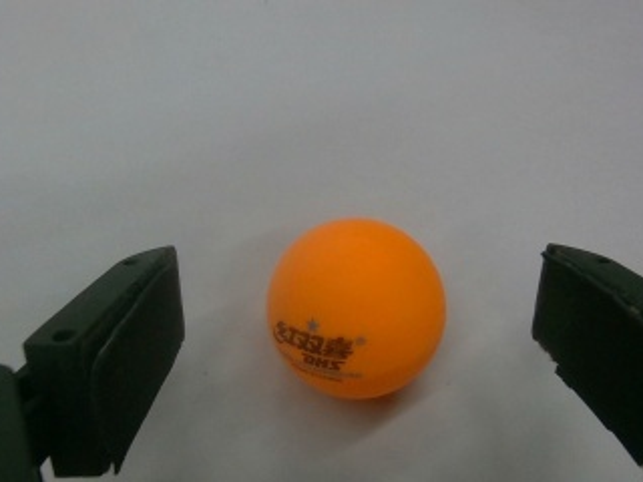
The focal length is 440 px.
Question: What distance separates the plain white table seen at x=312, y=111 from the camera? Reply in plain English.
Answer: That's 0.16 m.

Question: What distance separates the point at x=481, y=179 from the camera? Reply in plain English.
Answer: That's 0.16 m.

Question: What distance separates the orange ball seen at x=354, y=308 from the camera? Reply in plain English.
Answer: That's 0.08 m.

